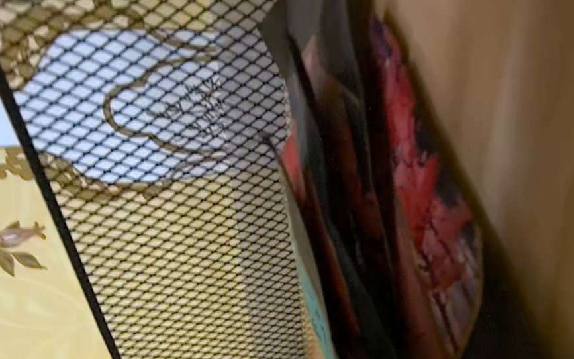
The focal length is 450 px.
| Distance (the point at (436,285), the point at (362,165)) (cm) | 4 |
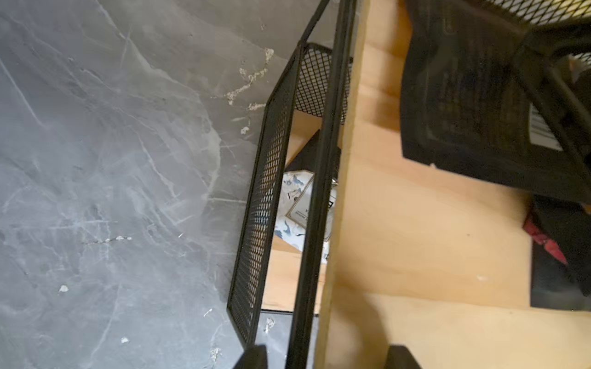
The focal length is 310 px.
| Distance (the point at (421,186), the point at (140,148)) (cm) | 21 |
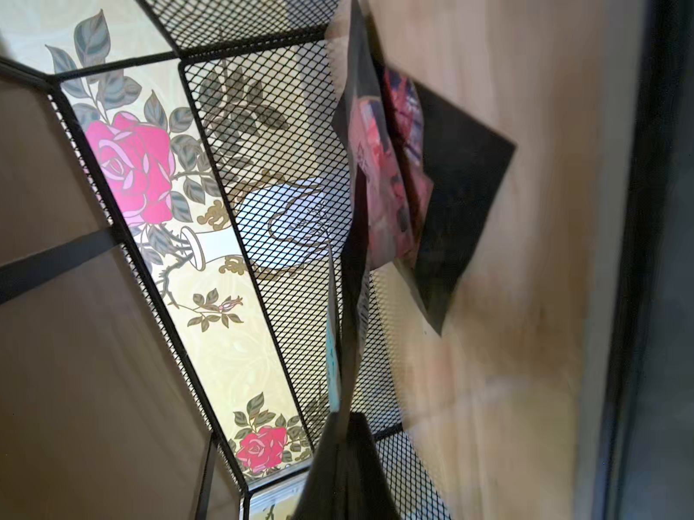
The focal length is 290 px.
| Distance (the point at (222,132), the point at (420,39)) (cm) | 35 |
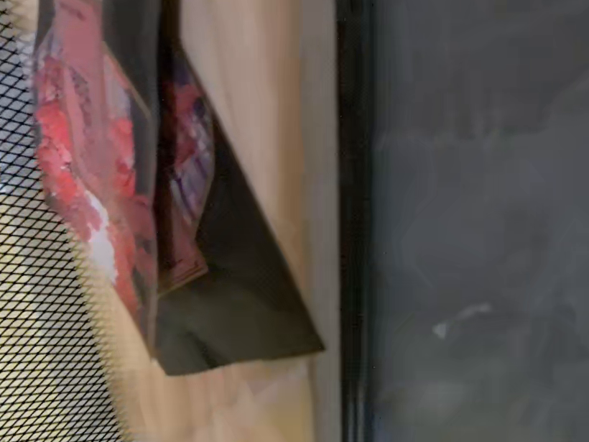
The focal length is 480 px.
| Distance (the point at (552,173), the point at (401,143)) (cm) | 2 |
